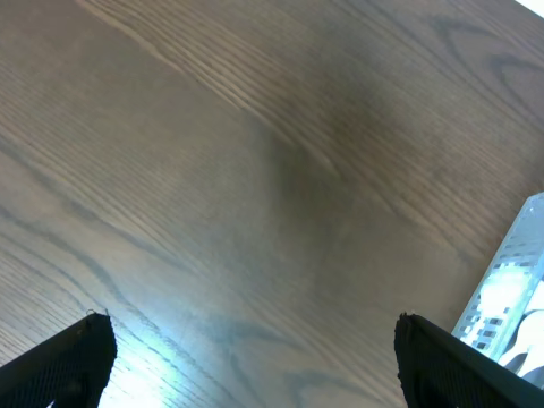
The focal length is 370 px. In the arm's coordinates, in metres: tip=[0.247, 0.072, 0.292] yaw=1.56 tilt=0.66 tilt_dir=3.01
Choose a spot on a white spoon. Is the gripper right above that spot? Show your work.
White spoon: at (541, 350)
Going straight down, the gripper lands at: (222, 293)
Offset right in the picture ~ 0.340 m
Offset up in the picture ~ -0.058 m
Picture right, in the arm's axes = (cos(yaw), sin(yaw)) = (cos(1.56), sin(1.56)) = (0.011, 1.000)
Picture up, in the arm's axes = (-sin(yaw), cos(yaw)) = (-1.000, 0.011)
Move = offset right * picture right + offset up * picture up = 0.340 * (0.011, 1.000) + (-0.058) * (-1.000, 0.011) = (0.062, 0.339) m
Target = tip + move = (0.247, 0.072) + (0.062, 0.339) = (0.309, 0.411) m
Distance to move = sqrt(0.062**2 + 0.339**2) = 0.345 m
Lined up (within 0.02 m)? 0.345 >= 0.02, so no
